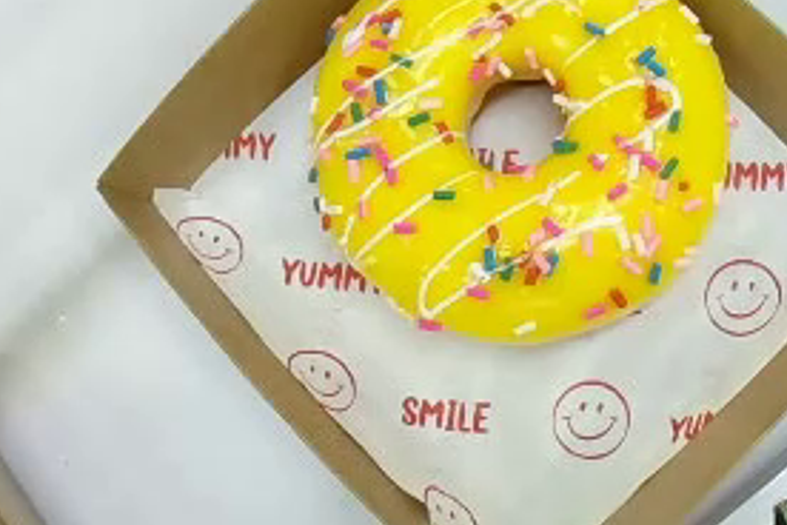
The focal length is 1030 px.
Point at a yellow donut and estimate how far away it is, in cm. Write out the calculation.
Pixel: (543, 252)
Endpoints: (315, 129), (725, 129)
Apparent span = 725 - 315 = 410 px
Physical span ≈ 8.8 cm
Depth = focal length * physical span / apparent span = 1030 * 8.8 / 410 = 22.1 cm
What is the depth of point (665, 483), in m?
0.217
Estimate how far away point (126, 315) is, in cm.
25.7
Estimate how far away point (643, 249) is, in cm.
20.6
